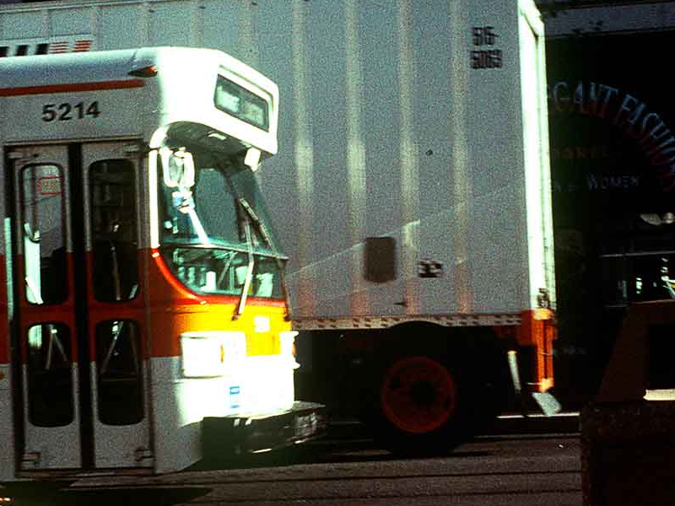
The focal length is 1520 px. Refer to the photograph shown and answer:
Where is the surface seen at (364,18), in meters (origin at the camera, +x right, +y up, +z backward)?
(0.23, 2.06, -13.47)

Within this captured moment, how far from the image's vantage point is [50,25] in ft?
45.2

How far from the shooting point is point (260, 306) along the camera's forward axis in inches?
437

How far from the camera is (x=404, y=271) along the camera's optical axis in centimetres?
1322

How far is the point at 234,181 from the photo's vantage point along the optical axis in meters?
11.1

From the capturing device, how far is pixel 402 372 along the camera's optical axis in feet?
43.7

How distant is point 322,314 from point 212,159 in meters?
2.89

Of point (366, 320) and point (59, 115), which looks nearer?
point (59, 115)

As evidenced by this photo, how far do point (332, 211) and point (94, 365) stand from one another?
12.8 feet

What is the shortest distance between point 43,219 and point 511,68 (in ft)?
15.4

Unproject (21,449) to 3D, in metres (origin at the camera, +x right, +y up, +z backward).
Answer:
(-2.10, -1.31, -10.06)

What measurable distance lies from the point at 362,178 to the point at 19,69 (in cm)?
391

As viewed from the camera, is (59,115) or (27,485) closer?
(59,115)

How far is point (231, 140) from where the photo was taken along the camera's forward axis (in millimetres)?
11049

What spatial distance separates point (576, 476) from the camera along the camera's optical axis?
11253 mm

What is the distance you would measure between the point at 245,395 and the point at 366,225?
10.2ft

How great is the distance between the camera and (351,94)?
13.5 meters

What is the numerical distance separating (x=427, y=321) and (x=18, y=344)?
4.25 metres

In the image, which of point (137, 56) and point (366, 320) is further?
point (366, 320)

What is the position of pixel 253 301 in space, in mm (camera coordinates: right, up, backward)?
(-605, -351, -10976)

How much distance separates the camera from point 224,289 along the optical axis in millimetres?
10580
